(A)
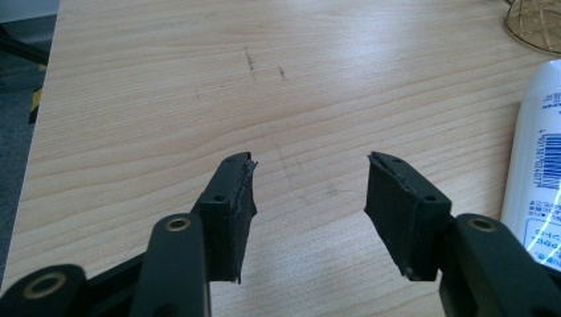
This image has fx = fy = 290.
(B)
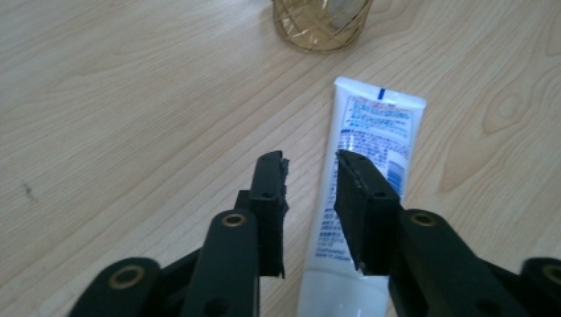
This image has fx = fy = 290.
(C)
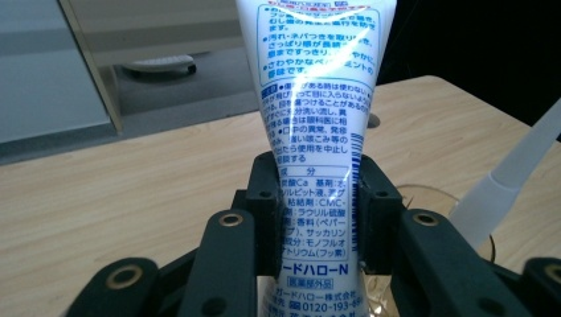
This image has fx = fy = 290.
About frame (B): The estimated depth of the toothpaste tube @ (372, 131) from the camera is 165mm.
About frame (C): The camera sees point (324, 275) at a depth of 81mm.
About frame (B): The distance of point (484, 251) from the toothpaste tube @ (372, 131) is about 92mm.
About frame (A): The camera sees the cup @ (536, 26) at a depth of 230mm.
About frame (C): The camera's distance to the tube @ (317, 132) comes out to 85mm.
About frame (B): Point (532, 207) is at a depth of 170mm.
